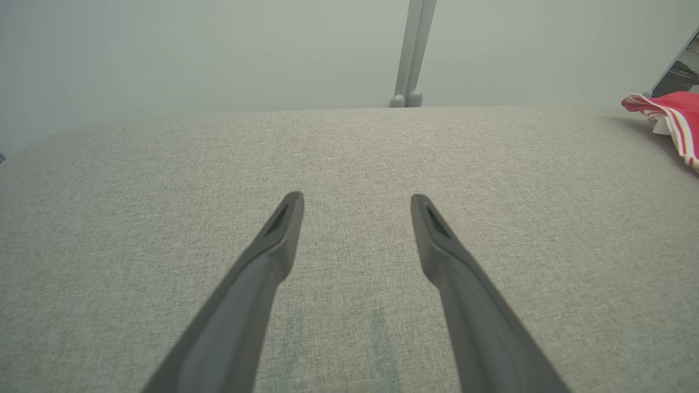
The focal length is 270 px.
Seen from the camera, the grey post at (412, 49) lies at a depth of 60.3 cm.
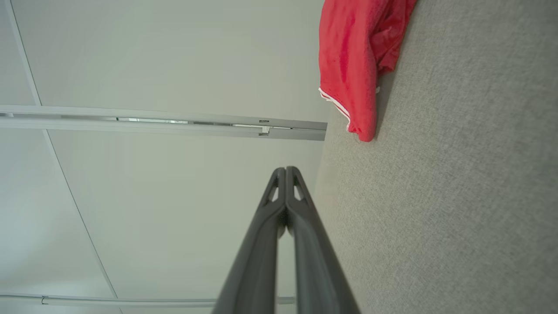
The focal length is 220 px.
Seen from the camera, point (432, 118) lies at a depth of 14.8 cm.
